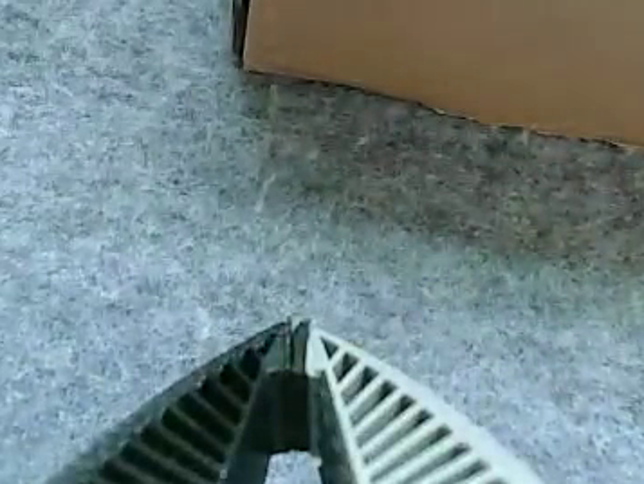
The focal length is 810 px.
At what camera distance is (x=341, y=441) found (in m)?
0.102

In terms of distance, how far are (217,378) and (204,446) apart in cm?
1.5

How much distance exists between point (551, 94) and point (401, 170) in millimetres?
38

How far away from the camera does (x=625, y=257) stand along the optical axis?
192 millimetres

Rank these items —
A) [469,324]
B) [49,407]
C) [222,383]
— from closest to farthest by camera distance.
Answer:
[222,383] < [49,407] < [469,324]

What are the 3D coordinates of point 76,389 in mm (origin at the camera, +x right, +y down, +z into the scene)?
(-48, 29, 161)

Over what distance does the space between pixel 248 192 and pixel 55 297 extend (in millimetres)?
47

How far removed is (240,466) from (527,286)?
10.1 centimetres

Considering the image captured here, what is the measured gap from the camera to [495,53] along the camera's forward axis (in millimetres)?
174

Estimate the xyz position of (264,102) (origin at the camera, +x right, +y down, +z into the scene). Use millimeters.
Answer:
(-14, -33, 194)

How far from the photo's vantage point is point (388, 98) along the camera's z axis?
0.654 feet

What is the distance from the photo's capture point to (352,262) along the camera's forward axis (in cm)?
18.1

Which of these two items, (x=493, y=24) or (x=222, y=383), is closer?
(x=222, y=383)

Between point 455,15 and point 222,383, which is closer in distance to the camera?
point 222,383

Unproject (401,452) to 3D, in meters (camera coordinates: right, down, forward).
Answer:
(0.010, 0.025, 0.098)

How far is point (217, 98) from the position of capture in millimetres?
192

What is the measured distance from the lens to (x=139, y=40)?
19.5cm

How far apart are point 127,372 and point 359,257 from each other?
0.182 feet

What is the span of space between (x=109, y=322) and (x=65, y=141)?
0.141 feet

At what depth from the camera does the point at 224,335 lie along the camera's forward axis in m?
0.170

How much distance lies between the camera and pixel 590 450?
0.566 feet

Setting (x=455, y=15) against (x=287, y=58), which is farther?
(x=287, y=58)

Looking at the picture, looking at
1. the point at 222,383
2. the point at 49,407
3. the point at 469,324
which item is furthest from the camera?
the point at 469,324
